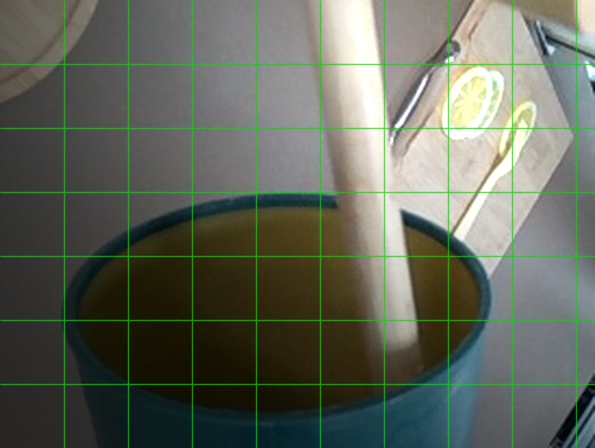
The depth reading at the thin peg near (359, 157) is 13 cm.
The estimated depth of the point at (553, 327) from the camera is 132 cm.
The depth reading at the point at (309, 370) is 20 cm.
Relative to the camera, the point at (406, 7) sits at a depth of 60 cm.
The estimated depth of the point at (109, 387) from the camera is 14 cm.
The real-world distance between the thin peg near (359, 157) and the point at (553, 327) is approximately 126 cm.
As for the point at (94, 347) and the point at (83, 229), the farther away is the point at (83, 229).
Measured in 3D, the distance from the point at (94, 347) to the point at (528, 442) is 158 cm.
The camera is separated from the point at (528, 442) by 160 cm.
